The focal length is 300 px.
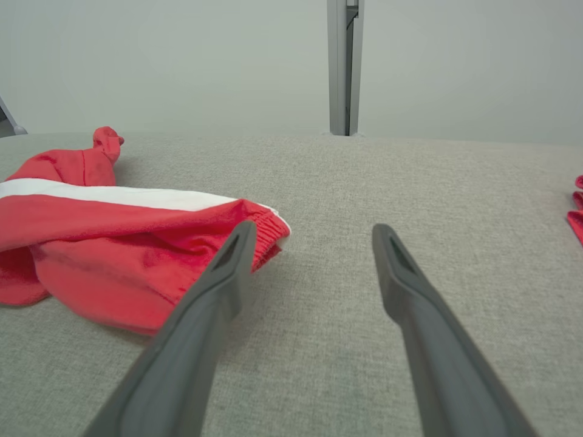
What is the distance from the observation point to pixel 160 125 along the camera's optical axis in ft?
2.594

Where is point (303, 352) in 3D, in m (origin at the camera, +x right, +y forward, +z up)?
(0.007, 0.153, -0.069)

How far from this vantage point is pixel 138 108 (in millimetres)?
776

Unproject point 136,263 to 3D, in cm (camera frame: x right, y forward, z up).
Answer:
(-7.4, 15.0, -2.2)

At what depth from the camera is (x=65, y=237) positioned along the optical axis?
167mm

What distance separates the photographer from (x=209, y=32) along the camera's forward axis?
62.0 centimetres

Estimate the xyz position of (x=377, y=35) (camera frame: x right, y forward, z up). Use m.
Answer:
(0.161, 0.540, 0.345)

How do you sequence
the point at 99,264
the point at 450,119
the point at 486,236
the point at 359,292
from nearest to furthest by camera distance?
the point at 99,264 → the point at 359,292 → the point at 486,236 → the point at 450,119

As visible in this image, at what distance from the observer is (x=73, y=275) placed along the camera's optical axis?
16.4 cm

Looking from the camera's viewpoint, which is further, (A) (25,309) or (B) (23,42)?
(B) (23,42)

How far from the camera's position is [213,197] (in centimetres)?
17.5

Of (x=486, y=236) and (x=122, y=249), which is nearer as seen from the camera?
(x=122, y=249)

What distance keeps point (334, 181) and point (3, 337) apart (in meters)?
0.254

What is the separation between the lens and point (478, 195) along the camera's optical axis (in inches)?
9.58

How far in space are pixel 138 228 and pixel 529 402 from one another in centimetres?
20.5

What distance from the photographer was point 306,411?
13.5cm

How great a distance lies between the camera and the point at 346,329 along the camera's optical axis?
160mm

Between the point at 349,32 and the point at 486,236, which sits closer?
the point at 486,236

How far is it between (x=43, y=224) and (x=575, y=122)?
0.784m

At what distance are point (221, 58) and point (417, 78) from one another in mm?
408

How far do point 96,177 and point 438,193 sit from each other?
281mm

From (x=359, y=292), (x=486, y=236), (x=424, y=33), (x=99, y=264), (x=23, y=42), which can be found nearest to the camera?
(x=99, y=264)

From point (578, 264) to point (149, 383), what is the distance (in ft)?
0.804
